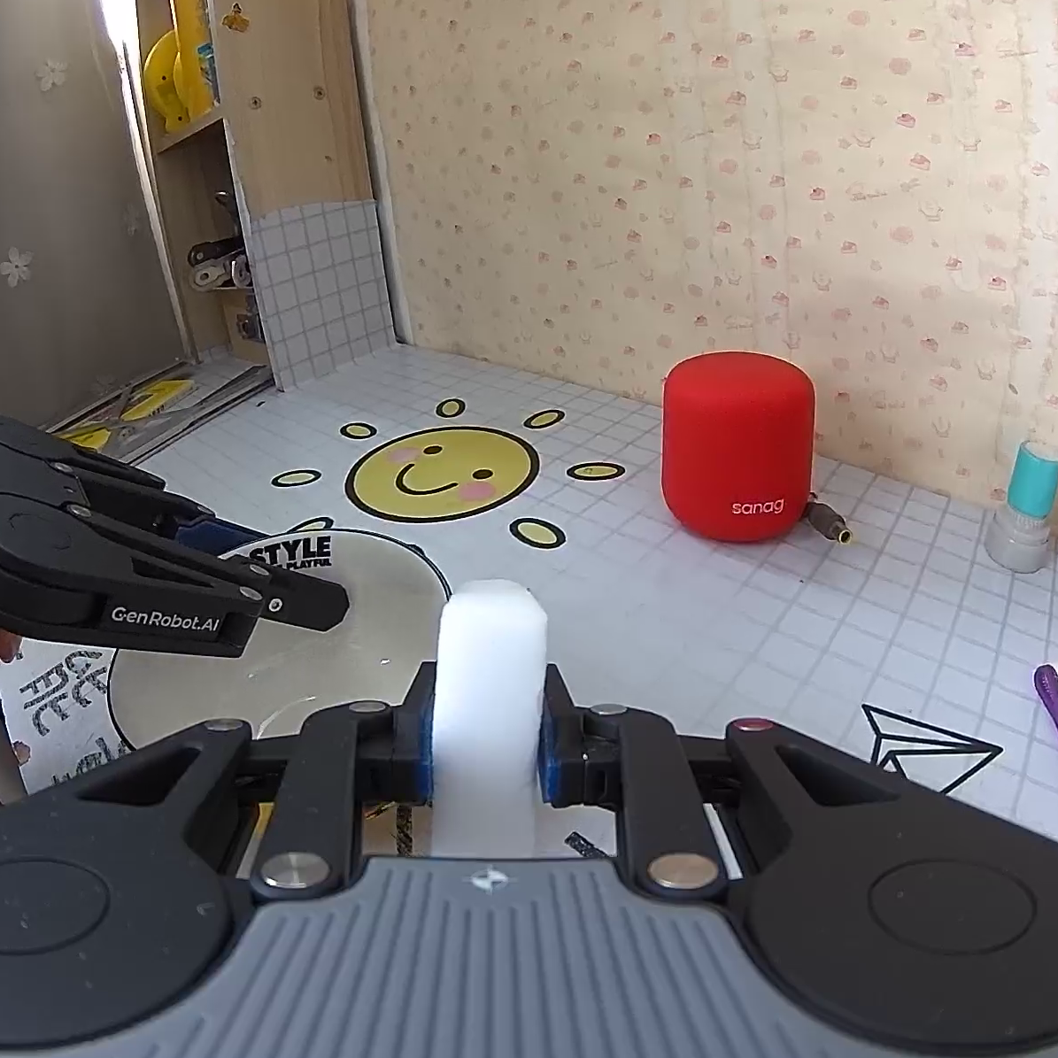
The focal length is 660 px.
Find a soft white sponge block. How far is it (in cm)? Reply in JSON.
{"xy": [488, 704], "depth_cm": 10.5}
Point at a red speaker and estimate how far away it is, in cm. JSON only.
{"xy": [738, 413], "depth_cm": 28.1}
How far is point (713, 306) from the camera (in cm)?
39.7
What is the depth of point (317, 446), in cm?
46.1
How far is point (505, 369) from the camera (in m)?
0.556
